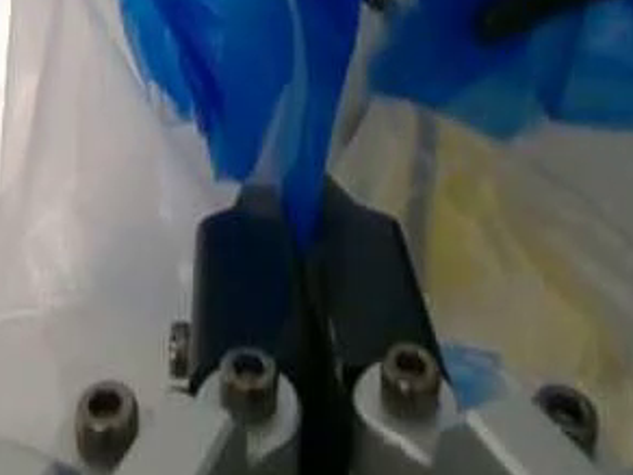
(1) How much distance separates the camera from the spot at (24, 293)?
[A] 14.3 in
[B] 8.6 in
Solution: [B] 8.6 in
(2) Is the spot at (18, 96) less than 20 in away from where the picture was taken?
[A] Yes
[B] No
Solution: [A] Yes
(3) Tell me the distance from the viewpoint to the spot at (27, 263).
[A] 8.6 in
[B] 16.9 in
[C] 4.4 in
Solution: [A] 8.6 in
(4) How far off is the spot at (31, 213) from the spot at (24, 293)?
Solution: 0.8 in.
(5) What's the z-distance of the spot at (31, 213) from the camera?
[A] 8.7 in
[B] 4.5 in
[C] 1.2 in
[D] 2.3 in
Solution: [A] 8.7 in
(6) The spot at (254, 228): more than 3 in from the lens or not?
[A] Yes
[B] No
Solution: [A] Yes
